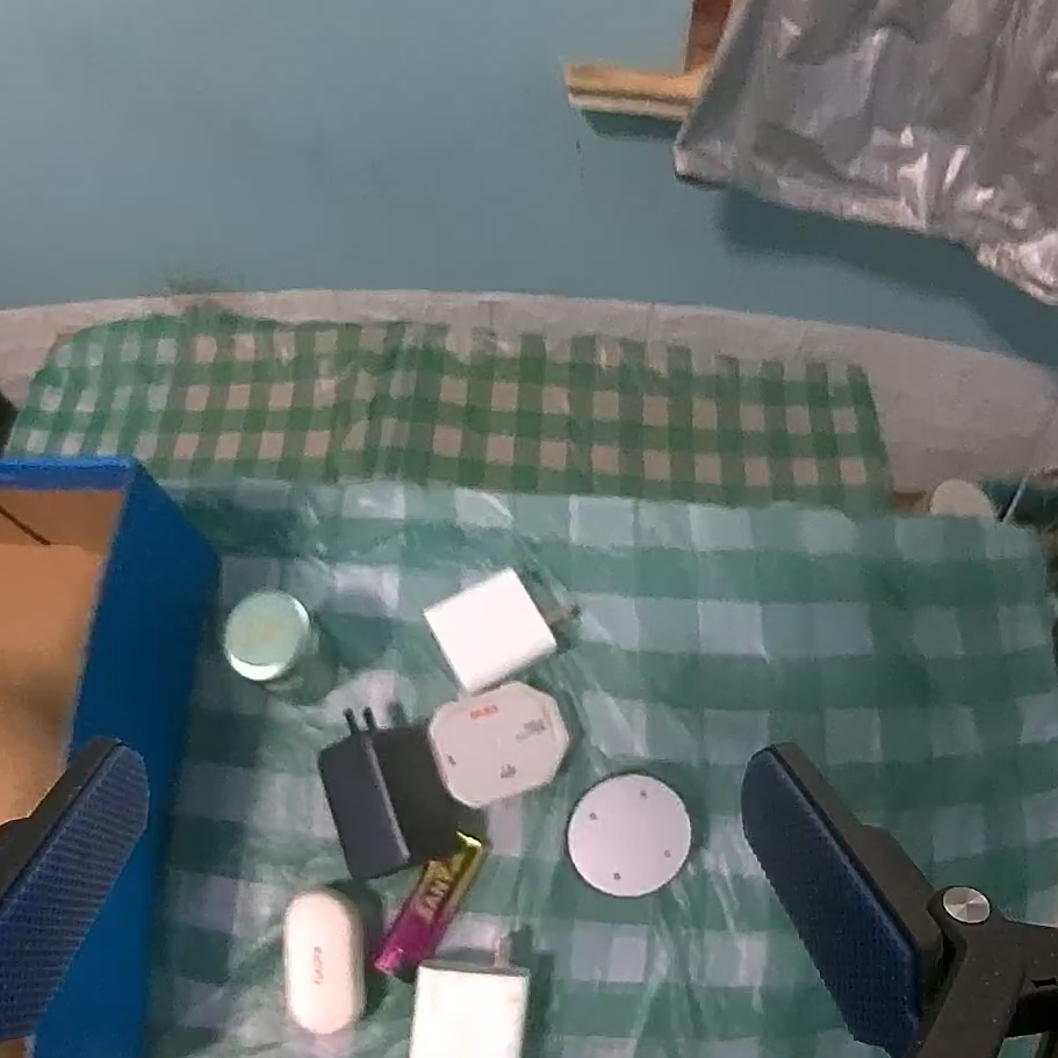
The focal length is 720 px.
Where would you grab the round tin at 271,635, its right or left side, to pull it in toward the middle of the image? right
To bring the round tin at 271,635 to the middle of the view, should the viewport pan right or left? left
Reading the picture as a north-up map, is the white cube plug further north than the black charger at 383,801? no
